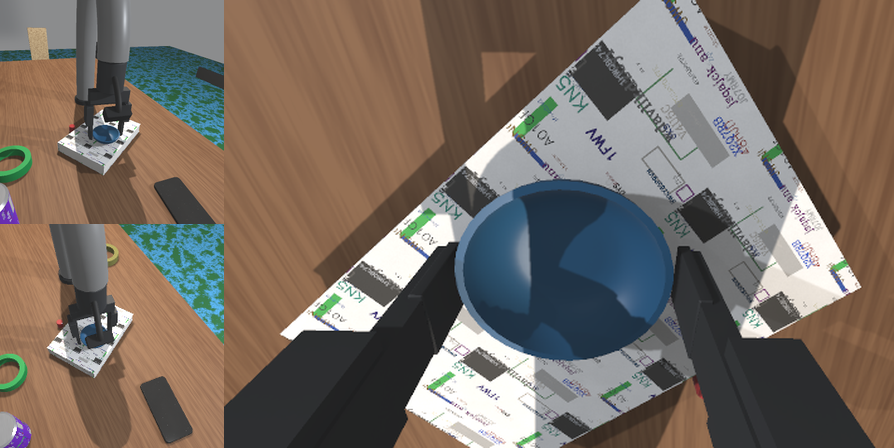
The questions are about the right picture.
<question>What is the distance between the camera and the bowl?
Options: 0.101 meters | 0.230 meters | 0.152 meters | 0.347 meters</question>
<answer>0.152 meters</answer>
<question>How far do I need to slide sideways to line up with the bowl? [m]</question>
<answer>0.003 meters left</answer>
